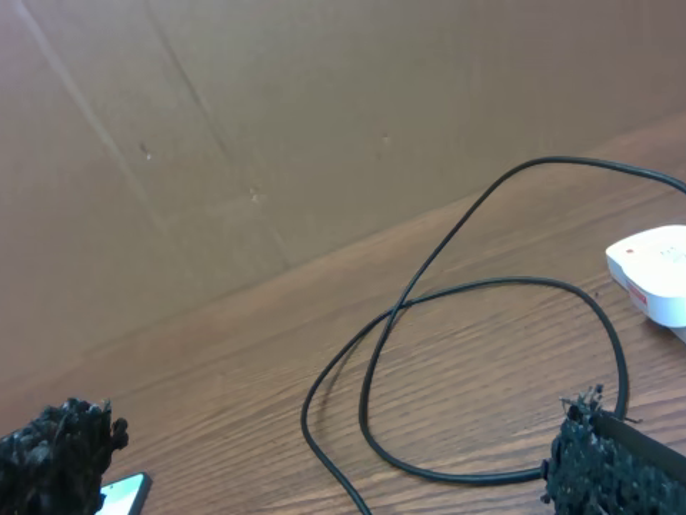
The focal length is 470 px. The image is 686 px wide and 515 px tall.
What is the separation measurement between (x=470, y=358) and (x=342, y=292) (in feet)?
0.683

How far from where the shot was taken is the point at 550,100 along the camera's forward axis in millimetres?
557

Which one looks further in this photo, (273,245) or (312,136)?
(273,245)

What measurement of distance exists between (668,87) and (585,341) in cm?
40.2

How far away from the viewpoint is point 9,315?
0.721 meters

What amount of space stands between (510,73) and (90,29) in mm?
497

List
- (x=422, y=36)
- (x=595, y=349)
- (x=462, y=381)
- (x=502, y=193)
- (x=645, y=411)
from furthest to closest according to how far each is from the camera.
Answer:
(x=502, y=193)
(x=422, y=36)
(x=462, y=381)
(x=595, y=349)
(x=645, y=411)

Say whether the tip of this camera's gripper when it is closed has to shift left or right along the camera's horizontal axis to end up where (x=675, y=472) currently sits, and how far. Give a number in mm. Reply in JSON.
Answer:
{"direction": "right", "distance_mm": 49}

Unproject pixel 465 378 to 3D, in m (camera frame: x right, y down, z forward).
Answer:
(0.091, 0.090, 0.346)

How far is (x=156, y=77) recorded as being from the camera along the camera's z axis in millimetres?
559

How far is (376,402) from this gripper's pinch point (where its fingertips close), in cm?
28.4

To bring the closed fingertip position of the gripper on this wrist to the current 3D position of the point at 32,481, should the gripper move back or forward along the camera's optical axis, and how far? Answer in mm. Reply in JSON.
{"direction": "back", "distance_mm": 25}

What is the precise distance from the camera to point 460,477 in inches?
10.95

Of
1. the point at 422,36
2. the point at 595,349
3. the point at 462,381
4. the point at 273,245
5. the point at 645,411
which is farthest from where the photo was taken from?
the point at 273,245

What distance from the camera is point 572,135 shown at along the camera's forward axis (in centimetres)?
57.5

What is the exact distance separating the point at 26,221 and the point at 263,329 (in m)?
0.395

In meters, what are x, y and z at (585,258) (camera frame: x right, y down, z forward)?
(0.209, 0.001, 0.401)

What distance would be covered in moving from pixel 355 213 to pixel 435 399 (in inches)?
13.22

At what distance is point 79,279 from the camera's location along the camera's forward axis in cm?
68.8

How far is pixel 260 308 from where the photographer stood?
0.599 meters

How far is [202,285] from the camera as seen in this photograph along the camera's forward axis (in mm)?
687

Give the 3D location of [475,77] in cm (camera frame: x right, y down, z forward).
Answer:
(15.6, -21.2, 54.8)

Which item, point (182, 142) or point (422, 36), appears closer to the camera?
point (422, 36)

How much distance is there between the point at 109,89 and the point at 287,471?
0.496 m

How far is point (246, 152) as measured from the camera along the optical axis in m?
0.597

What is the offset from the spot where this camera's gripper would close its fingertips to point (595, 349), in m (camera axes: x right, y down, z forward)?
(0.173, 0.028, 0.221)

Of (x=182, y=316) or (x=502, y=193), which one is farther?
(x=182, y=316)
